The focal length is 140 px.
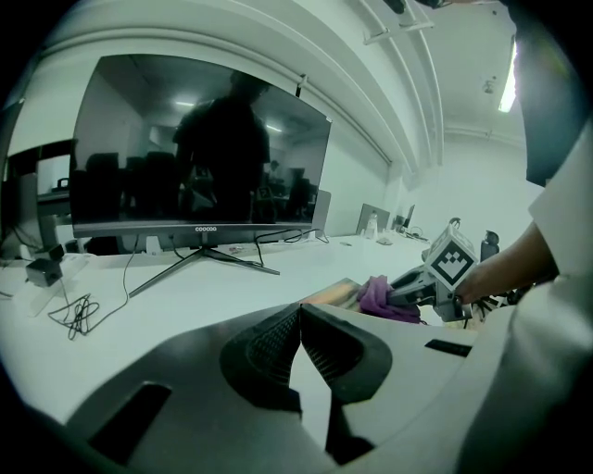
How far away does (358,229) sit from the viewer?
3.284 ft

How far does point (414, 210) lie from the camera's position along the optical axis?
2203mm

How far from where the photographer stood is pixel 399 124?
106.3 centimetres

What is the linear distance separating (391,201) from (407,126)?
103.3 cm

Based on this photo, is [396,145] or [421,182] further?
[421,182]

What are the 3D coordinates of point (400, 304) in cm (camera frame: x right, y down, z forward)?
(19.9, 13.3, 22.0)

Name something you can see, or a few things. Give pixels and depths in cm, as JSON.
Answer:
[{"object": "cloth", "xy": [380, 297], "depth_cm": 24.4}]

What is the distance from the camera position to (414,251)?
0.836 metres

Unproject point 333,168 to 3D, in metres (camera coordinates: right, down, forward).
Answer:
(0.279, -0.543, 1.036)

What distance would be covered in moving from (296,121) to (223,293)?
43.3 cm

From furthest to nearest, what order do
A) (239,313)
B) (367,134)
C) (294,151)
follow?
1. (367,134)
2. (294,151)
3. (239,313)

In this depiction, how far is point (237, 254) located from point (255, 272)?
11.7cm

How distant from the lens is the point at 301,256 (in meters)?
0.484

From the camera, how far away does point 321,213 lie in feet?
2.226

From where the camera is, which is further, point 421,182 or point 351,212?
point 421,182

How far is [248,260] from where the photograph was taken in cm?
38.9

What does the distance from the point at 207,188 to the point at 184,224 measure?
0.086 meters

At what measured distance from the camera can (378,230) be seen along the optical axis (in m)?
1.302
